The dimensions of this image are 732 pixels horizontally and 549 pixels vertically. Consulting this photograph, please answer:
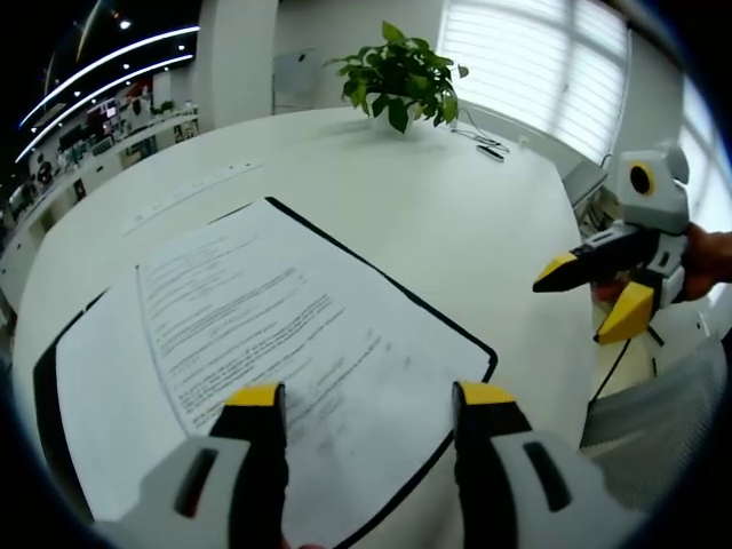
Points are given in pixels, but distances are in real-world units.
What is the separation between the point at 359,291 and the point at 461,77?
802 millimetres

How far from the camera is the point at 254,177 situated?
1.123 feet

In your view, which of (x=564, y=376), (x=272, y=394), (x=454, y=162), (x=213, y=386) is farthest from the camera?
(x=454, y=162)

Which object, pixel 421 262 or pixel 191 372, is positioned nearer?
pixel 191 372

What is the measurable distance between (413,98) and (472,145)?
339mm

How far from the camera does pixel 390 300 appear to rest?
7.27 inches

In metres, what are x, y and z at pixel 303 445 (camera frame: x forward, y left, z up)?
(0.105, 0.036, -0.093)

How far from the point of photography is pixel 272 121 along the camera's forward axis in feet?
2.386

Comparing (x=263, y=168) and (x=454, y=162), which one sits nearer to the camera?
(x=263, y=168)

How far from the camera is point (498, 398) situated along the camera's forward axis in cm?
7.8

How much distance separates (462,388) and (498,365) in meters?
0.088

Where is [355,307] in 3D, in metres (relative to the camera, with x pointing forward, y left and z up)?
(0.177, 0.010, -0.024)

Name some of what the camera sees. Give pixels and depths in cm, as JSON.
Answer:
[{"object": "printed page", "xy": [263, 331], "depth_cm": 15.3}]

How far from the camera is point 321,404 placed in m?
0.123

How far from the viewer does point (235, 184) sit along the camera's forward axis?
32.3 centimetres

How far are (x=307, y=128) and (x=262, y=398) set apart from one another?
0.750 m

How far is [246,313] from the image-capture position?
6.31 inches

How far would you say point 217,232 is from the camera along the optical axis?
224 mm
